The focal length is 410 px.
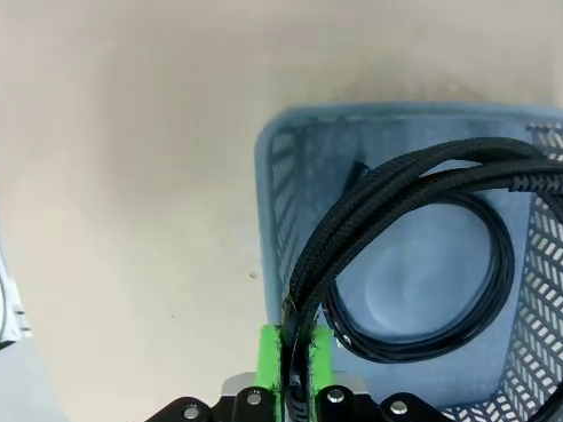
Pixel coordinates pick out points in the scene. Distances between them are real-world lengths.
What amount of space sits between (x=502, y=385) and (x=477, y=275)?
134 millimetres

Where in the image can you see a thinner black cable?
(498,285)

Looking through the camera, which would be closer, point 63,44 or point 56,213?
point 63,44

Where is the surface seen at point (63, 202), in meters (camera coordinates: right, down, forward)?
(-0.200, -0.010, 0.345)

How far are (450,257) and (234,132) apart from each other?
0.674 ft

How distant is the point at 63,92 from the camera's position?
319 mm

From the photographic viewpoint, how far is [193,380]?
38.4 centimetres

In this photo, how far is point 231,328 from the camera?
1.196 ft

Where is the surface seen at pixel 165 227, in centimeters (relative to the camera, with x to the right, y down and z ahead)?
(-9.9, 1.3, 34.4)

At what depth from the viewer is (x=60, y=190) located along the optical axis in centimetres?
34.2

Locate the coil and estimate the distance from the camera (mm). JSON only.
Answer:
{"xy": [436, 183], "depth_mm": 121}

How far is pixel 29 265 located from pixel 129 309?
4.72 inches

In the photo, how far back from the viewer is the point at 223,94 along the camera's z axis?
312 mm

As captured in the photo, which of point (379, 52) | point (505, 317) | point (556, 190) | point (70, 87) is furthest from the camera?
point (505, 317)

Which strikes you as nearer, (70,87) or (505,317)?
(70,87)

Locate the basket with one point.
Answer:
(277,183)

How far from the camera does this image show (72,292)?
0.369 m

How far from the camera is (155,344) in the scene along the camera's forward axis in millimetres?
376

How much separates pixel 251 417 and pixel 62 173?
1.061 feet

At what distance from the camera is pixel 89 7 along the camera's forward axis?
299 mm
